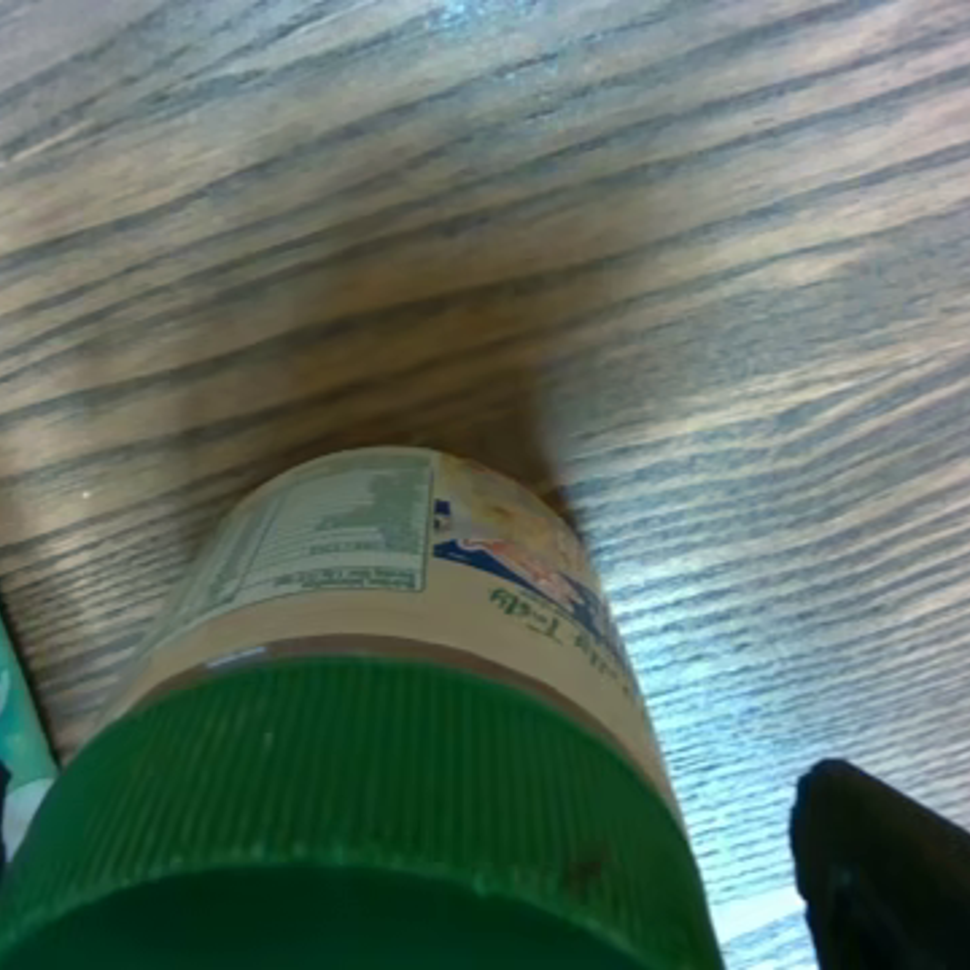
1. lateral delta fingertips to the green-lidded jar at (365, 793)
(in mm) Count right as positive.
-3
